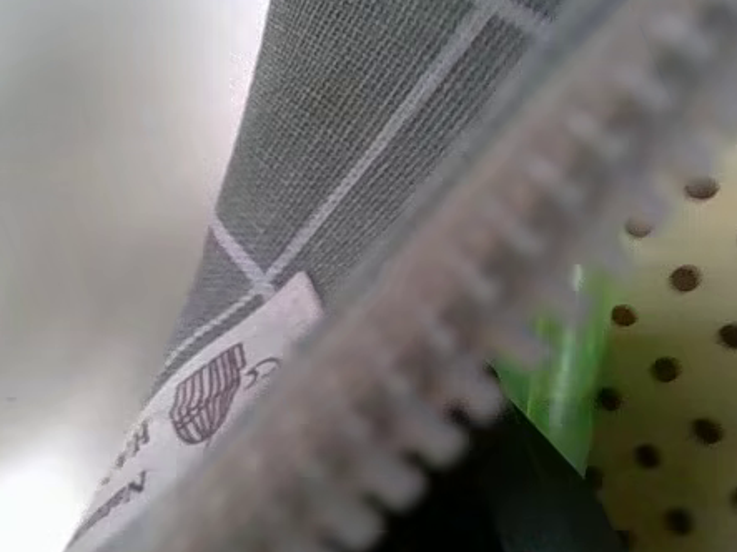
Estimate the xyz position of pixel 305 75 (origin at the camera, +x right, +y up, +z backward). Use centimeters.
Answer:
(-0.9, 2.8, -9.1)

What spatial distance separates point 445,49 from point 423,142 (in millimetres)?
11

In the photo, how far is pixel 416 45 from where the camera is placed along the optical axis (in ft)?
0.252

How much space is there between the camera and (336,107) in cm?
8.6

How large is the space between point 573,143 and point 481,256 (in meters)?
0.017

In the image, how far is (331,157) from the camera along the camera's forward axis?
0.281 feet

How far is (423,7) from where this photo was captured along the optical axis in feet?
0.248

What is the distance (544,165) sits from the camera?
2.67 inches

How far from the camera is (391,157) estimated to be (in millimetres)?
76

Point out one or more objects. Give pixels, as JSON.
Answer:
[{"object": "light green marker", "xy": [559, 366]}]

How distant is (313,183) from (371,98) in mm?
13

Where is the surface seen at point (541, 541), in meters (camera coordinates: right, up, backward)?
(0.015, -0.024, -0.060)

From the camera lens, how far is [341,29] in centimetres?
8.7

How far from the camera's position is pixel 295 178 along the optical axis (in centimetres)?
9.0
